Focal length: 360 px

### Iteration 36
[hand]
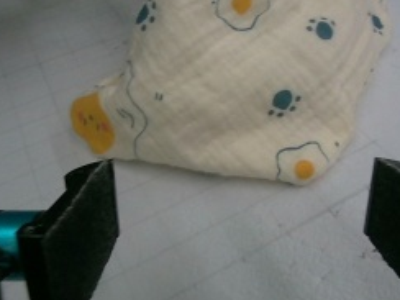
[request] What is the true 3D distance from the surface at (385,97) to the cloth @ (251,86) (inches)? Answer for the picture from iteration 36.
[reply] 3.8 in

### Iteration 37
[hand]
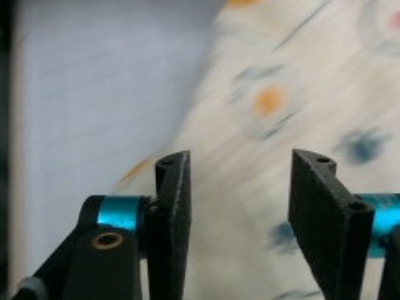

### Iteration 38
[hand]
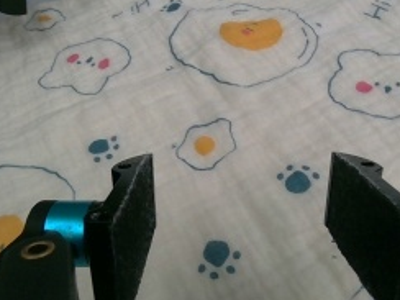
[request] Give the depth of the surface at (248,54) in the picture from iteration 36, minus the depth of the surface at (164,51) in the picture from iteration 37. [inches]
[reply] -2.4 in

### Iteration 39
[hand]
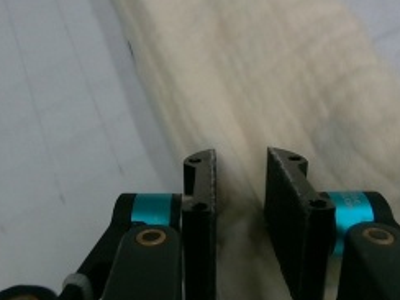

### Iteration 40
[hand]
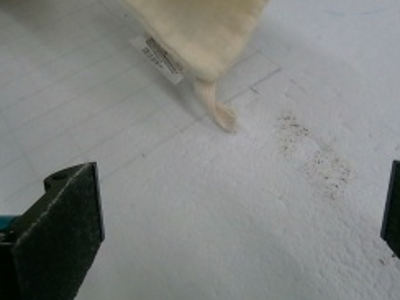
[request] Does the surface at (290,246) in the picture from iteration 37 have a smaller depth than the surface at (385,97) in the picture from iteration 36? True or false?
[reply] true

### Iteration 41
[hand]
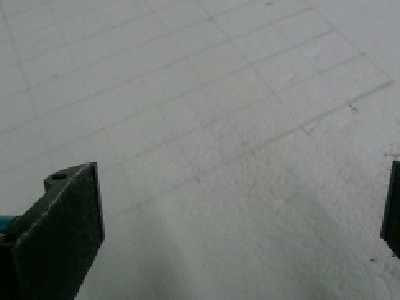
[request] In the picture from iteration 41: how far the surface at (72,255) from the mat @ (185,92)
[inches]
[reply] 3.7 in
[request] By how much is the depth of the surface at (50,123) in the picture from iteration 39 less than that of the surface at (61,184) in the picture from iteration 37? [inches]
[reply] 1.6 in
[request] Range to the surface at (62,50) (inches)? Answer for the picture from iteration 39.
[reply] 6.4 in
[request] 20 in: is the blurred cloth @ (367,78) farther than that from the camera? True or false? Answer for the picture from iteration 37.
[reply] false
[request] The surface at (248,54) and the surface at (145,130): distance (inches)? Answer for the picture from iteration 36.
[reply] 2.4 in
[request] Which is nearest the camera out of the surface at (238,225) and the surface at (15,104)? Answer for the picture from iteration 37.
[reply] the surface at (238,225)
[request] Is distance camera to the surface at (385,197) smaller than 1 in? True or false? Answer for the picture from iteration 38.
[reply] false
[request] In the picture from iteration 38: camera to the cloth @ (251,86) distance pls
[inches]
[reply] 7.5 in
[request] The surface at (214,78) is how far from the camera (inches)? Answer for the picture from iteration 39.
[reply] 5.5 in
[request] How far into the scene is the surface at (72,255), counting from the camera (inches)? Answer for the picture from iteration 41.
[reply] 3.3 in
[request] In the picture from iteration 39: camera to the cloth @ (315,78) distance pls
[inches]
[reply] 5.2 in
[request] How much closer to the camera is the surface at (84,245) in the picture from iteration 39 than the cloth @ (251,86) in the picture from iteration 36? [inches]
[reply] 1.9 in
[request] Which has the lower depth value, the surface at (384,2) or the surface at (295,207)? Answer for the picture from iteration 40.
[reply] the surface at (295,207)
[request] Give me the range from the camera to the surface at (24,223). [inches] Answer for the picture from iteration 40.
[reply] 2.7 in
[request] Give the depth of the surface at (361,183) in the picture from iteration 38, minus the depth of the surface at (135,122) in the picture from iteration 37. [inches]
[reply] -4.7 in
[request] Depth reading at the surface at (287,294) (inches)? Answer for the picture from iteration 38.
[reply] 4.9 in
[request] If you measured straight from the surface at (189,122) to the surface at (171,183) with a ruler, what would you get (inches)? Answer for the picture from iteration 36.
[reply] 1.3 in
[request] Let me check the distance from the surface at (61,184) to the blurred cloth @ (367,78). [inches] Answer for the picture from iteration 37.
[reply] 6.8 in
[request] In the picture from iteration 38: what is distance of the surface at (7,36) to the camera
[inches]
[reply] 10.4 in
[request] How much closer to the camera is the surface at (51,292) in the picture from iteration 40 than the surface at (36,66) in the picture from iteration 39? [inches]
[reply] 3.5 in
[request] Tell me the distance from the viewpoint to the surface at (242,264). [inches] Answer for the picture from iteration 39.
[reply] 3.7 in
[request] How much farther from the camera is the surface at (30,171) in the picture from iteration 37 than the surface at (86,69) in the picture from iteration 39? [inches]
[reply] 1.6 in
